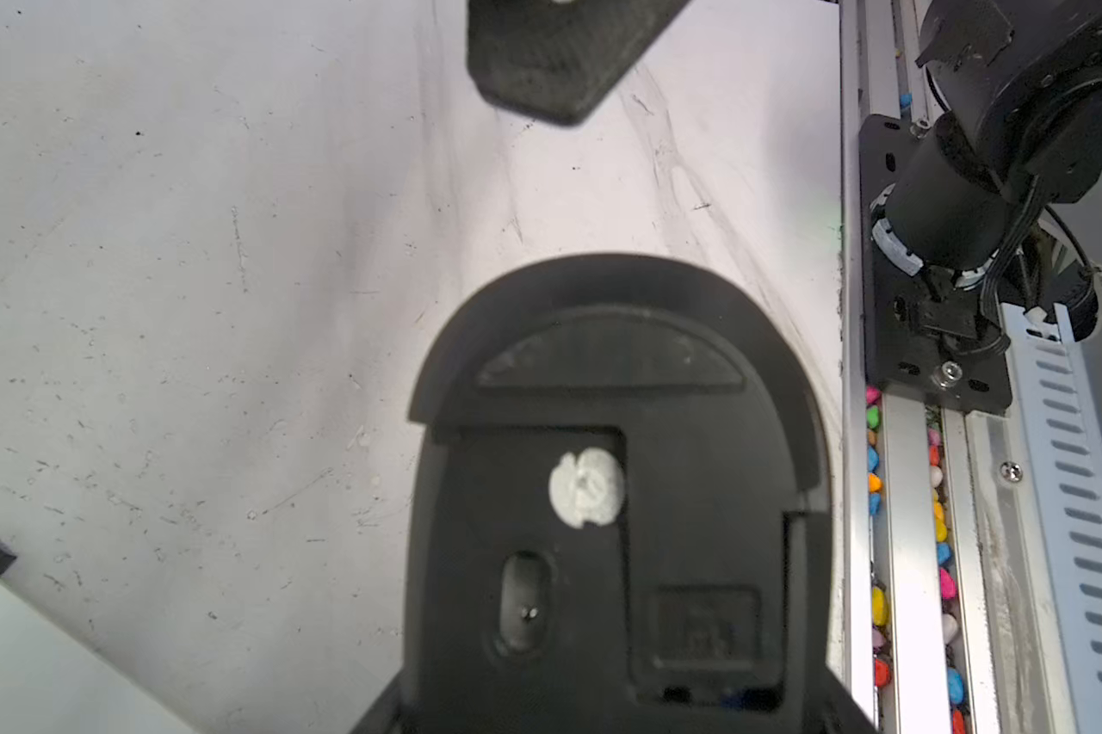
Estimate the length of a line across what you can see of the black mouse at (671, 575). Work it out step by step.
Actual size ~ 5.6 cm
Edges: (408, 569), (829, 580)
Size in pixels = sqrt((829 - 408)**2 + (580 - 569)**2) = 421 px
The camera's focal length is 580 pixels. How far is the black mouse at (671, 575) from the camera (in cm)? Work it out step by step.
Distance from the camera = focal length * actual size / size in pixels = 580 * 5.6 / 421 = 7.7 cm
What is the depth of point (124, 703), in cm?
18.1
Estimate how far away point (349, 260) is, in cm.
29.0
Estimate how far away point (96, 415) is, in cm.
23.7
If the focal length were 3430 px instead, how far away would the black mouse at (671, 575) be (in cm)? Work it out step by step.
Distance from the camera = focal length * actual size / size in pixels = 3430 * 5.6 / 421 = 45.6 cm
